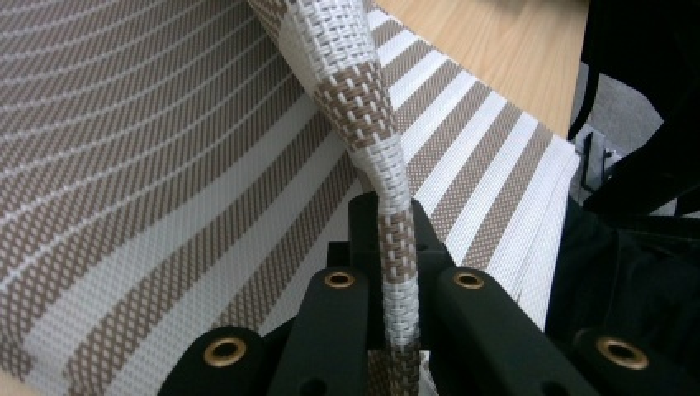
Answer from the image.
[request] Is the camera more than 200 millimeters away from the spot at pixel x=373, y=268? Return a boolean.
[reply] False
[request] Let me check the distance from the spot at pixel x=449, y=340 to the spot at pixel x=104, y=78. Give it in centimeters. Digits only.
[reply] 17.2
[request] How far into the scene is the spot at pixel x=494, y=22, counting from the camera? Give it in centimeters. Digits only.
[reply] 27.4
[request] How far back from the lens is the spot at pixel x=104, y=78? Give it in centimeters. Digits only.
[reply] 15.4
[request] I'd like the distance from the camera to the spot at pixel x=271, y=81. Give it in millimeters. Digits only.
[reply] 180
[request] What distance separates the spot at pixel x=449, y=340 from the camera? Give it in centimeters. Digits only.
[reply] 6.8
